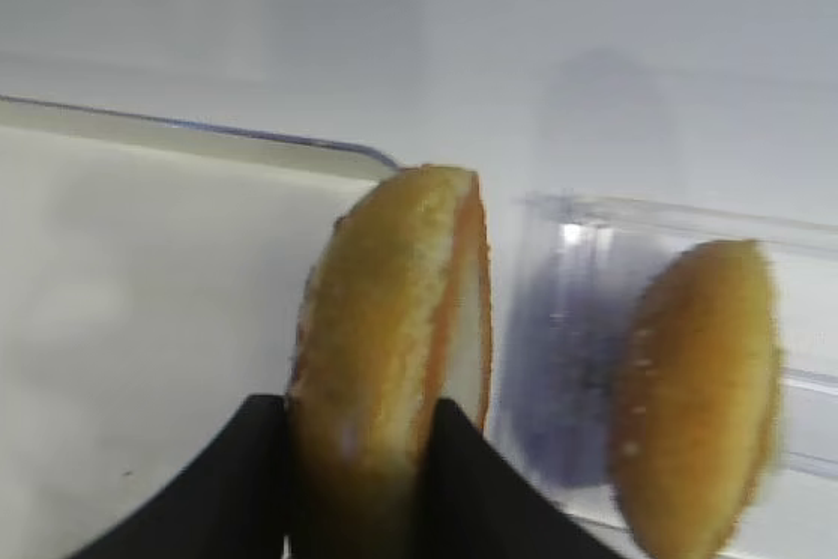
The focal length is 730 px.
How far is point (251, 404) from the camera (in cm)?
11.3
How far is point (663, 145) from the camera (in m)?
0.26
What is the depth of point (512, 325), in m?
0.28
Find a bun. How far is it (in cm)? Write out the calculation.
Position in the image: (699, 371)
Endpoints: (613, 401), (778, 408)
Size in the image = √((778 - 613)² + (408 - 401)²) = 165 px
Actual size ≈ 4.3 cm
Depth = focal length × actual size / size in the image = 730 × 4.3 / 165 = 19.0 cm
